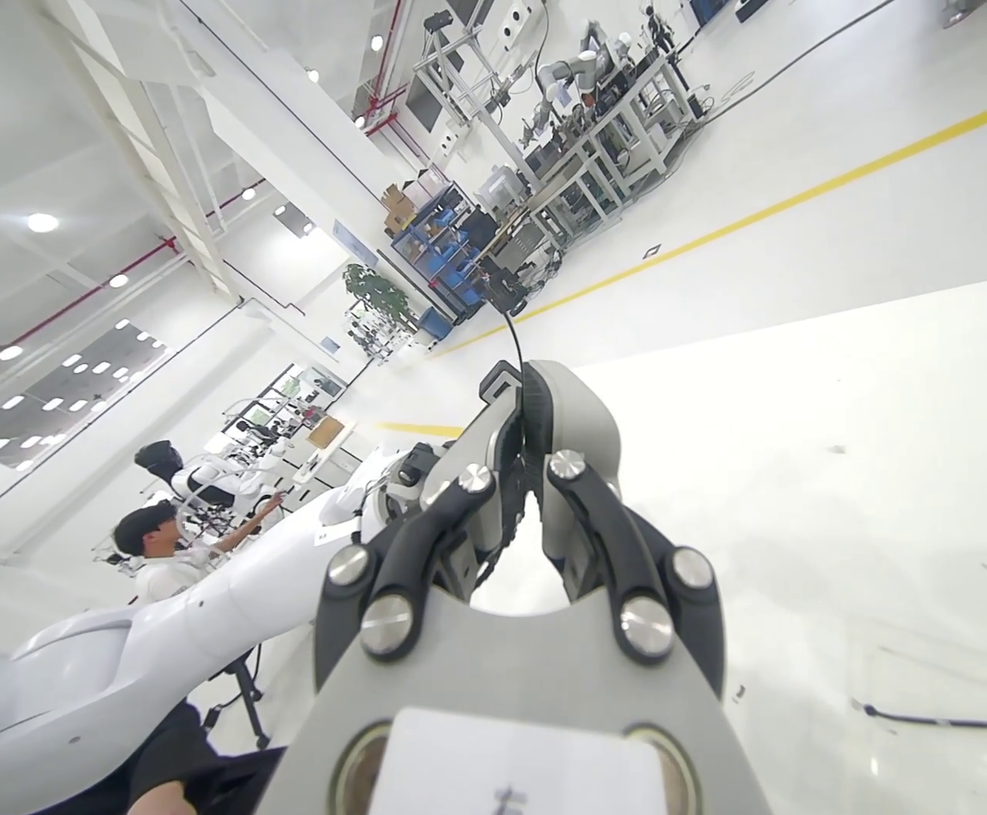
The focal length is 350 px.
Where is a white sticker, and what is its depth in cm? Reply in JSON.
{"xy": [443, 762], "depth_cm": 4.6}
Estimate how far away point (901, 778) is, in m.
0.174
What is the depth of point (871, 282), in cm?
117.8
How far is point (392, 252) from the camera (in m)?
5.041
